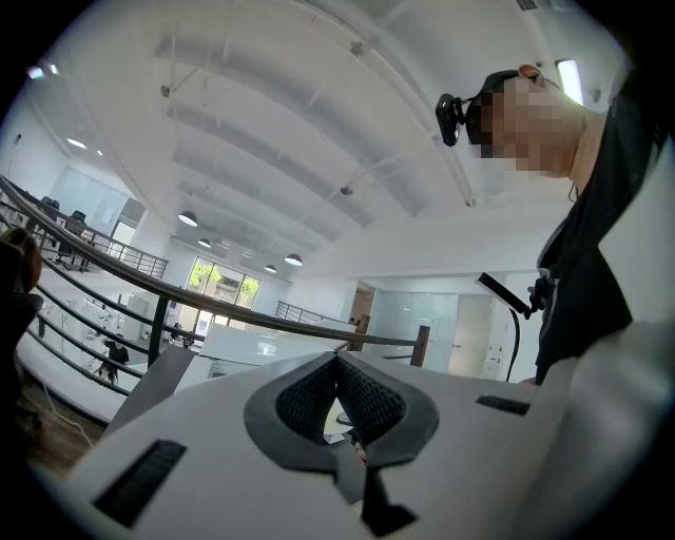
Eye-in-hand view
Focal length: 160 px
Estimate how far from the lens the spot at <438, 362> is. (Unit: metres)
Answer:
Close to 3.54 m.
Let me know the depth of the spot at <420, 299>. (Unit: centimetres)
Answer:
Close to 458 cm.
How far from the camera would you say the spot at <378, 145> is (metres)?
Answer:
The depth is 2.15 m.
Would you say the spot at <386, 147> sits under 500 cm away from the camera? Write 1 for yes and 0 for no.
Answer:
1
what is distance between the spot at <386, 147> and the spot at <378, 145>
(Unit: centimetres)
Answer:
Just about 14 cm.
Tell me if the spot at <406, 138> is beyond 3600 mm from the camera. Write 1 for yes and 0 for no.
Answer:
0
